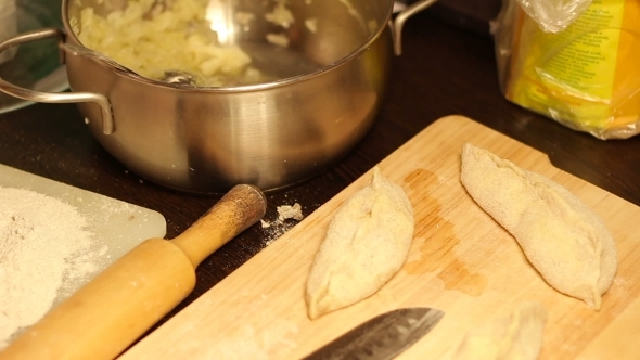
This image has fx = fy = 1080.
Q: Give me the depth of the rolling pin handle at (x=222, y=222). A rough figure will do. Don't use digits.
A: sixty-nine centimetres
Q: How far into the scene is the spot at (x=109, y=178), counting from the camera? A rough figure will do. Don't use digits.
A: seventy-nine centimetres
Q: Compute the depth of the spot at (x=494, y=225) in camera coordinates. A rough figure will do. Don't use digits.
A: seventy centimetres
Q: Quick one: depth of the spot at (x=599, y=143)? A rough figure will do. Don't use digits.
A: eighty-one centimetres
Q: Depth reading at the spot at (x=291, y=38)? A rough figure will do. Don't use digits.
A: eighty-nine centimetres
